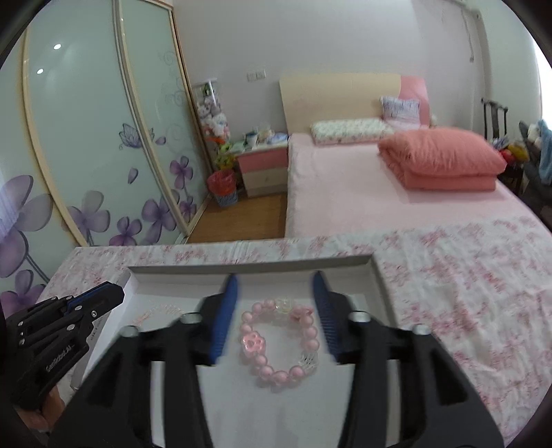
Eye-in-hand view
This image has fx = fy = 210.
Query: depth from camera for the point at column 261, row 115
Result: It's roughly 187.0 cm from the lens.
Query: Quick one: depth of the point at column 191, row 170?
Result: The camera is 181.0 cm from the point at column 191, row 170.
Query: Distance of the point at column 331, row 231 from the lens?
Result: Looks like 77.4 cm.
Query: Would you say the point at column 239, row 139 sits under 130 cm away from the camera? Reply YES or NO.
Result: NO
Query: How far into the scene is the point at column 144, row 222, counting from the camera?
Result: I'd say 120.7 cm.
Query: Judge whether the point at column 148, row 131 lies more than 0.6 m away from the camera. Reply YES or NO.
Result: YES
